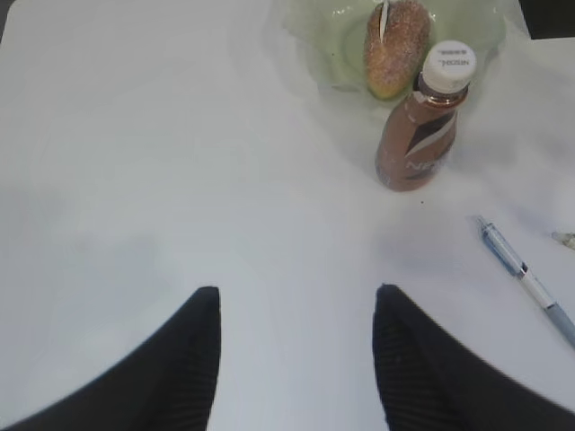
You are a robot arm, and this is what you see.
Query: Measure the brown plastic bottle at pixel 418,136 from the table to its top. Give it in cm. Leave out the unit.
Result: 16.2
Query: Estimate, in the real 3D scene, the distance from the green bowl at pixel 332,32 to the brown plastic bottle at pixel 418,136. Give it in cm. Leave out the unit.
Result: 21.9
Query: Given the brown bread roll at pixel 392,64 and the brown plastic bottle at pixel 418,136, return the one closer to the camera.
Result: brown plastic bottle
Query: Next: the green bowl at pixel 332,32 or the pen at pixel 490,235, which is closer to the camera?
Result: pen
